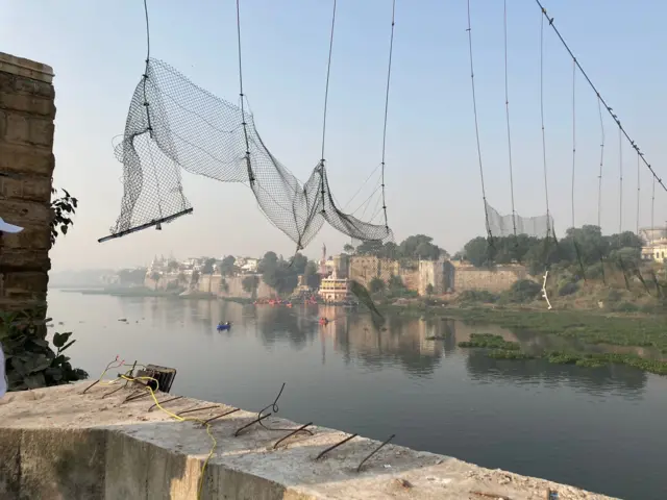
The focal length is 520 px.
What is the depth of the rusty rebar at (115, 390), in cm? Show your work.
Edges: (102, 397), (126, 385)
True size ≈ 20.9 cm
Size in pixels = √((126 - 102)² + (397 - 385)²) = 27 px
Depth = focal length × true size / size in pixels = 520 × 20.9 / 27 = 402.5 cm
